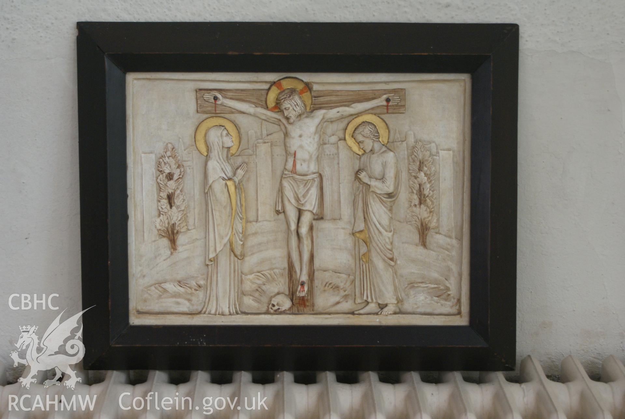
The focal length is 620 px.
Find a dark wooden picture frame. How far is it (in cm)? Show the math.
Pixel: (298, 56)
Opposite edges: (80, 188), (514, 200)
Size in pixels = sqrt((514 - 80)^2 + (200 - 188)^2) = 434 px
Physical size ≈ 61.0 cm
Depth = focal length * physical size / size in pixels = 620 * 61.0 / 434 = 87.1 cm
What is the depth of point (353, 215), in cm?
89.4
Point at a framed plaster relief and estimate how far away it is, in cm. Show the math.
Pixel: (299, 195)
Opposite edges: (84, 191), (515, 201)
Size in pixels = sqrt((515 - 84)^2 + (201 - 191)^2) = 431 px
Physical size ≈ 61.5 cm
Depth = focal length * physical size / size in pixels = 620 * 61.5 / 431 = 88.5 cm
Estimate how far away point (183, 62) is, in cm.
86.7
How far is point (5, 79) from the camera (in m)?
0.892
